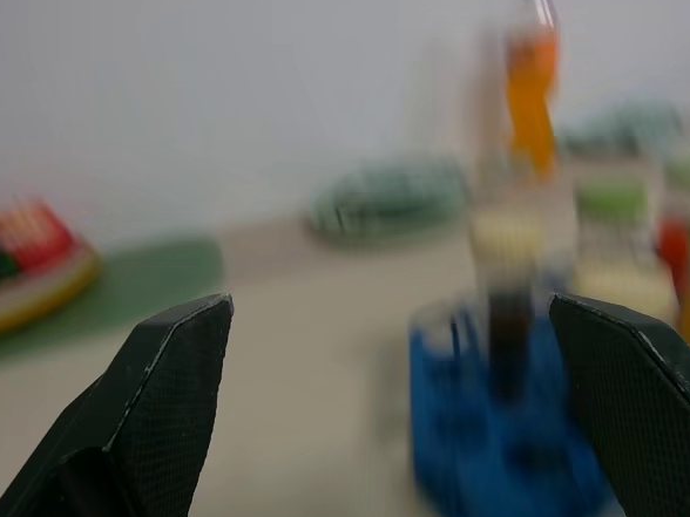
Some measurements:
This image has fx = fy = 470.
Relative to the camera, point (x=516, y=315) sits at a depth of 22.7 centimetres.
The scene depth at point (x=631, y=191) is 23.0 centimetres.
The distance of point (x=516, y=315) from point (x=137, y=412) is about 20.1 centimetres.
A straight line from point (x=622, y=276) to point (x=493, y=273) would be 8.2 centimetres long.
Of point (x=137, y=412) and point (x=493, y=273), the more distant from the viewpoint is point (x=493, y=273).
Looking through the camera, point (x=622, y=276) is about 24.1 centimetres away.
Point (x=682, y=346) sits 6.8 centimetres from the camera.
From the viewpoint of this photo, point (x=130, y=337) is 7.3 centimetres away.
